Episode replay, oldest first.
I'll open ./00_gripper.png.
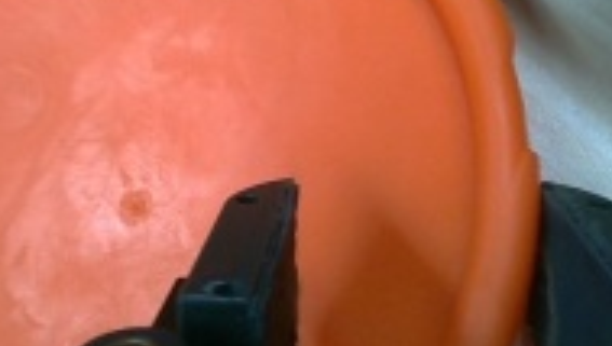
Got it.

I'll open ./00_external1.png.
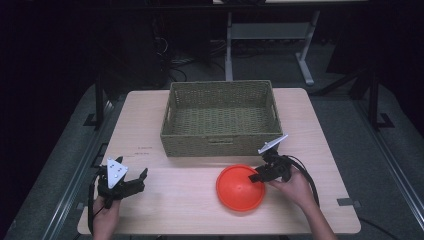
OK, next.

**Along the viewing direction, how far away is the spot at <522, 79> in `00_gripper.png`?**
Roughly 12.4 centimeters

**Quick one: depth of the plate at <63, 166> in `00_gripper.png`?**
Roughly 13.9 centimeters

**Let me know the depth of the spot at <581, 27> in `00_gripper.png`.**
Roughly 12.3 centimeters

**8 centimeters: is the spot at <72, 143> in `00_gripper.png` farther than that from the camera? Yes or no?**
Yes

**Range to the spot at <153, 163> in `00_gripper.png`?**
Roughly 13.3 centimeters

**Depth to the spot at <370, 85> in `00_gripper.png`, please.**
Roughly 11.8 centimeters

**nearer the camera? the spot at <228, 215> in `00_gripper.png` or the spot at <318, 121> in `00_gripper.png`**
The spot at <228, 215> in `00_gripper.png`

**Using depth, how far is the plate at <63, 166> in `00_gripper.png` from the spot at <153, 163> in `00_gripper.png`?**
Roughly 1.9 centimeters

